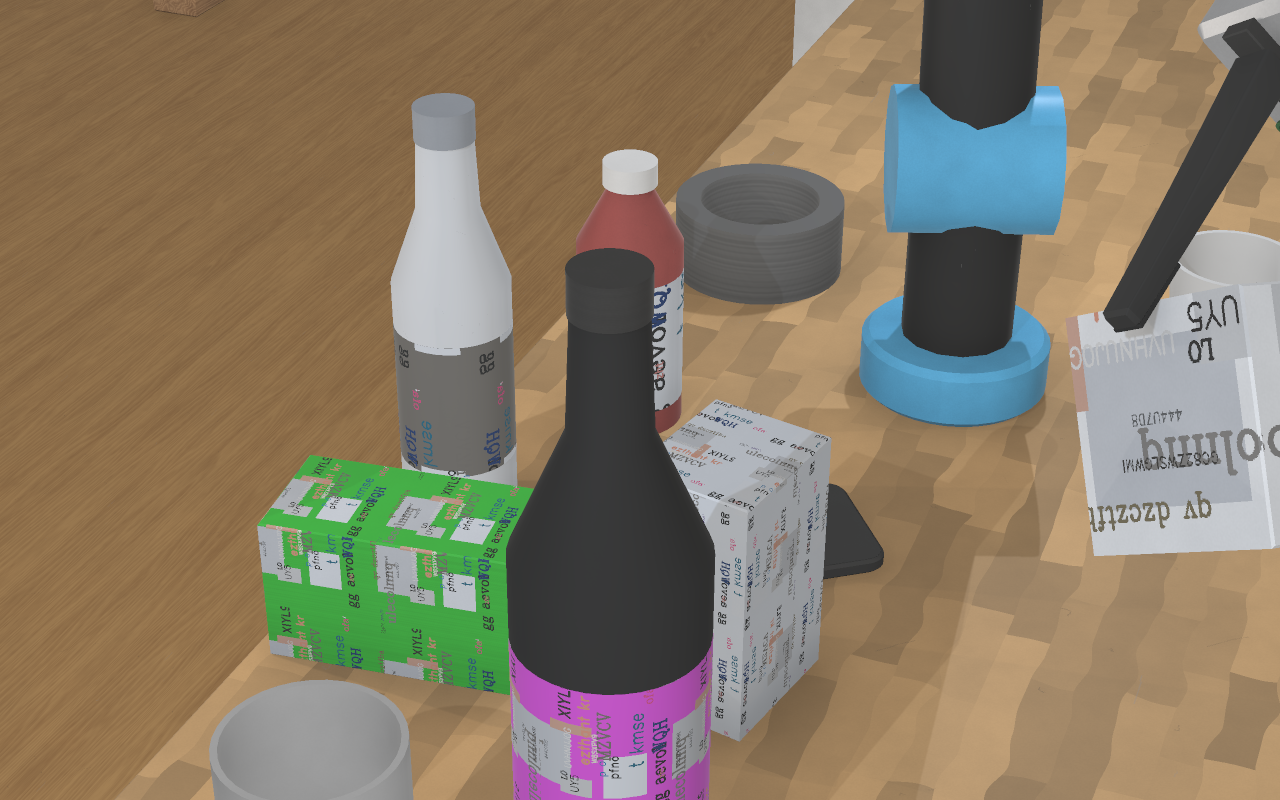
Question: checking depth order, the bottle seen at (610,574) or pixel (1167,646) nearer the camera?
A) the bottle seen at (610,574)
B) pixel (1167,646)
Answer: A

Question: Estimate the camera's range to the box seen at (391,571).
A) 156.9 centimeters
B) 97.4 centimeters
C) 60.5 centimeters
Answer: B

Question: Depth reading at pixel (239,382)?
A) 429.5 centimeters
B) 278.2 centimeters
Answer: B

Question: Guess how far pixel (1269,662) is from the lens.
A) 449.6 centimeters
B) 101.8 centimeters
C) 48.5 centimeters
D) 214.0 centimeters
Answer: B

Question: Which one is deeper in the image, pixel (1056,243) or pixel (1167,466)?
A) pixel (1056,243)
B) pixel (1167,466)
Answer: A

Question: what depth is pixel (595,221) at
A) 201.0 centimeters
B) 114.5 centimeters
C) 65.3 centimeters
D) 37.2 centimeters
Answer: B

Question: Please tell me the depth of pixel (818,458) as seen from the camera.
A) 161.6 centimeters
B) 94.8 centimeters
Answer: B

